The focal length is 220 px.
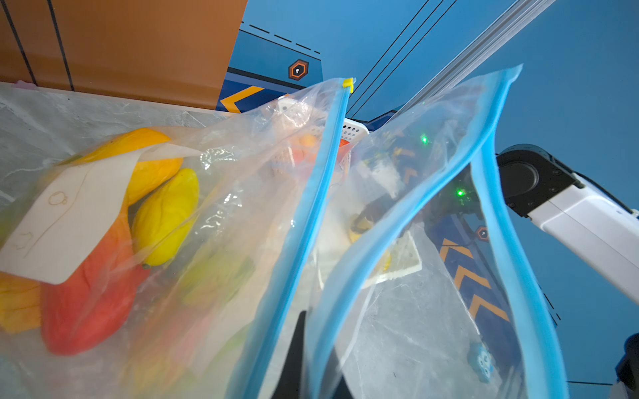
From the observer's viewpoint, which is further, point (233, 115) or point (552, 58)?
point (552, 58)

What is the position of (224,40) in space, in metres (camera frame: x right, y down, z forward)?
(-0.140, -0.230, 0.353)

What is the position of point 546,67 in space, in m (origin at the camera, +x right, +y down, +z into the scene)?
(0.539, -0.275, 0.514)

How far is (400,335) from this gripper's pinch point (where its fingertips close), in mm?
436

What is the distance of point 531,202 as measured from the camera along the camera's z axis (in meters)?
0.256

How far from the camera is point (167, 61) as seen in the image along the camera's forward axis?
13.65 inches

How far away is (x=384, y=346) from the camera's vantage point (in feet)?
1.332

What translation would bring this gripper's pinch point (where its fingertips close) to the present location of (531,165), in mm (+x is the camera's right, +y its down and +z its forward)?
(242, -82, 152)

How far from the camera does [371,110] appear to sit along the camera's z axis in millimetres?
692

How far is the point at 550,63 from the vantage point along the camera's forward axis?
1.674 ft

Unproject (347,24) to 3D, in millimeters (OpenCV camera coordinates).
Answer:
(63, -295, 412)

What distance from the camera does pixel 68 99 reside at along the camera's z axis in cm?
30.3

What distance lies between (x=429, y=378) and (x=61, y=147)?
681 mm

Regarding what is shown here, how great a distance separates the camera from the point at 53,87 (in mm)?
317

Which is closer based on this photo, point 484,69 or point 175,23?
point 175,23

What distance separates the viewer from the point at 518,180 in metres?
0.256

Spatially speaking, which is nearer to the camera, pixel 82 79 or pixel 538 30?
pixel 82 79

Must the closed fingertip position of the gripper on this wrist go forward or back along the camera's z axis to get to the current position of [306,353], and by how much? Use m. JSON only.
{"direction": "back", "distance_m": 0.025}

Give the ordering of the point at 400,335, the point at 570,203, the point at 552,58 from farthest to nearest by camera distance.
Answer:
the point at 552,58 → the point at 400,335 → the point at 570,203

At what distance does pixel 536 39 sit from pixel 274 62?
24.25 inches

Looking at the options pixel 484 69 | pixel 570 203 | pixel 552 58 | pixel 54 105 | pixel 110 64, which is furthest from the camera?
pixel 484 69

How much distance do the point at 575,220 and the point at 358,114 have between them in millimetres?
534

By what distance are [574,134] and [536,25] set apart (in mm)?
253

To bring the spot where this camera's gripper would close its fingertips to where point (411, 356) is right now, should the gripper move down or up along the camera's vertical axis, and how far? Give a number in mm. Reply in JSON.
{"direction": "down", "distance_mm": 240}

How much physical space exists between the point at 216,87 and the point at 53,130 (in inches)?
9.07

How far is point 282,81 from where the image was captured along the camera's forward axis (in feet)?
1.533

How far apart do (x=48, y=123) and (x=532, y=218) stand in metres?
0.598
